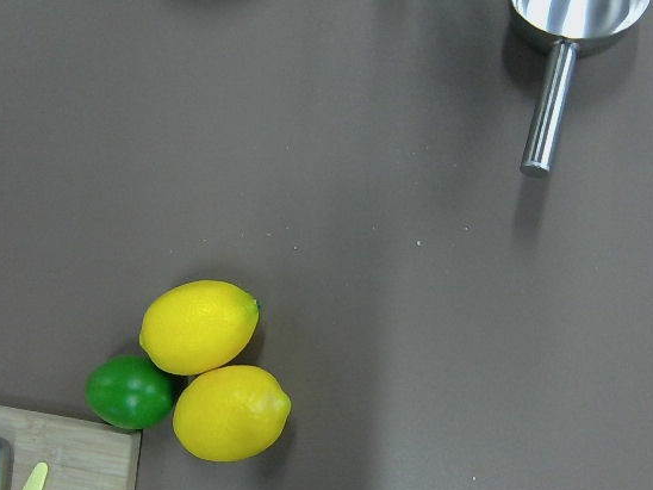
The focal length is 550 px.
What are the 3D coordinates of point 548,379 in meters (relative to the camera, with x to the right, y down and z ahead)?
(0.160, 0.097, 0.393)

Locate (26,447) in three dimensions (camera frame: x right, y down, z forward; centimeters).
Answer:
(-24.4, 16.5, 44.7)

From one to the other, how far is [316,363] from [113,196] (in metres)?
0.227

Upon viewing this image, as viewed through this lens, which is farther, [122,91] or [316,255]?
[122,91]

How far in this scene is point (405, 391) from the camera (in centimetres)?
41.1

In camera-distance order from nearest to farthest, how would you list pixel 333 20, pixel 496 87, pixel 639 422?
pixel 639 422 → pixel 496 87 → pixel 333 20

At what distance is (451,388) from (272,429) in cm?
13.4

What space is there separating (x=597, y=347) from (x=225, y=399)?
0.871 ft

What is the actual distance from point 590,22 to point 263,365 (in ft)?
1.145

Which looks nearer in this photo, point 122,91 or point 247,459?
point 247,459

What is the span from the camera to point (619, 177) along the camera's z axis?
40.2 centimetres

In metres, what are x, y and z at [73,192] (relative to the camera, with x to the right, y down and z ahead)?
(-0.222, -0.046, 0.487)

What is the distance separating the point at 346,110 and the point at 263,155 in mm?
77

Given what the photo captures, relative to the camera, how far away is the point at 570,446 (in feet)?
1.262

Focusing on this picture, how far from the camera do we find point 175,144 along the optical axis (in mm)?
474

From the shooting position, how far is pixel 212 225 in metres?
0.458

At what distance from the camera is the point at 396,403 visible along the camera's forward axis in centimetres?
41.1

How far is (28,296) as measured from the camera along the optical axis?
0.483m

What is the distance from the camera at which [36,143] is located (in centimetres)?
50.1

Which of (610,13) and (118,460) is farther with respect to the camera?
(118,460)

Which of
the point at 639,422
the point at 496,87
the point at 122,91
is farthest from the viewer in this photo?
the point at 122,91

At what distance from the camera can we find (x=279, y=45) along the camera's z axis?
1.533 feet

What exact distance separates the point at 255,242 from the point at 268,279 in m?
0.032
